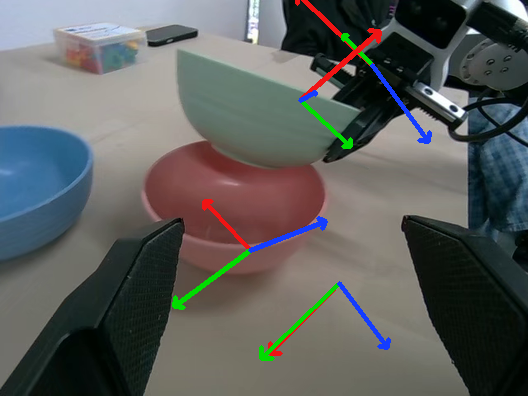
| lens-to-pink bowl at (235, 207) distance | 28.5cm. |
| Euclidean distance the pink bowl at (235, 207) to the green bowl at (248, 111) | 10.9cm. |
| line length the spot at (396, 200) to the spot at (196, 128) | 21.5cm. |
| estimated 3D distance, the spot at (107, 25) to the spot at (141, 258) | 67.1cm. |
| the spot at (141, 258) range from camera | 7.1cm. |
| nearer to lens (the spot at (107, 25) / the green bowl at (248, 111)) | The green bowl at (248, 111). |
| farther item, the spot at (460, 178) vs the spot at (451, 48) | The spot at (460, 178). |
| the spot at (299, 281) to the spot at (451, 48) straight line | 19.4cm. |
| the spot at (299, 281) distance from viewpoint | 23.9cm. |
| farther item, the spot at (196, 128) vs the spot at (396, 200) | The spot at (396, 200). |
